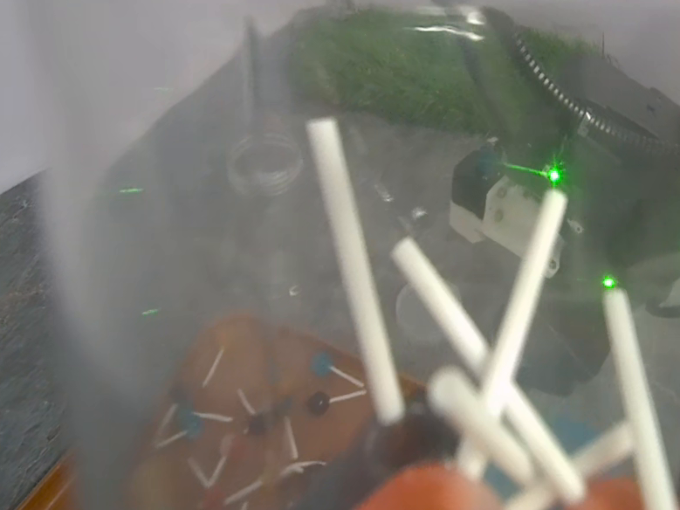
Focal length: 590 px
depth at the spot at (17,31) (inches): 23.2
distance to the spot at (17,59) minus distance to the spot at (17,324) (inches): 3.3
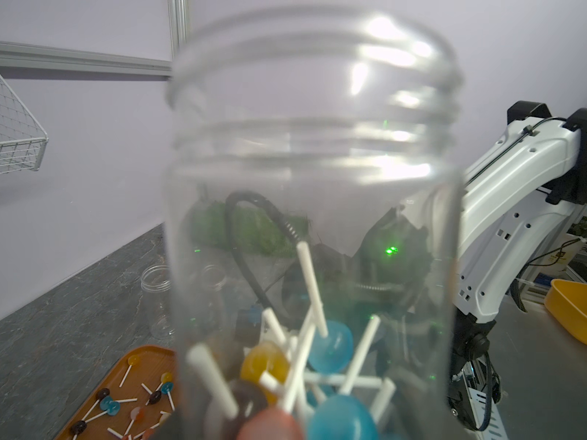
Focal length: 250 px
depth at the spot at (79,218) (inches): 22.1
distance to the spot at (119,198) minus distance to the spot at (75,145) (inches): 4.5
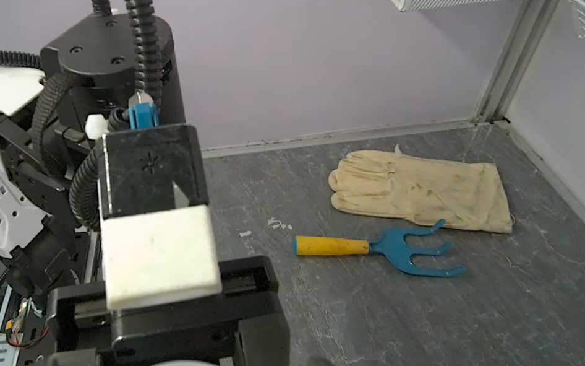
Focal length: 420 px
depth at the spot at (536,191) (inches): 30.0
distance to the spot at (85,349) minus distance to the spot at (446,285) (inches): -18.9
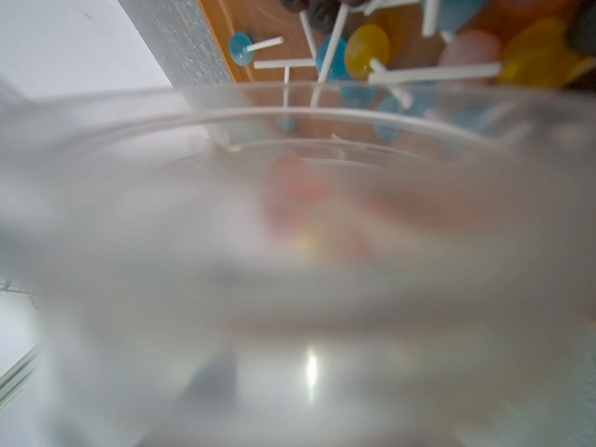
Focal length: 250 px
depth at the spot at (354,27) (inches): 3.4
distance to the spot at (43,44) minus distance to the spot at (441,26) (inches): 9.9
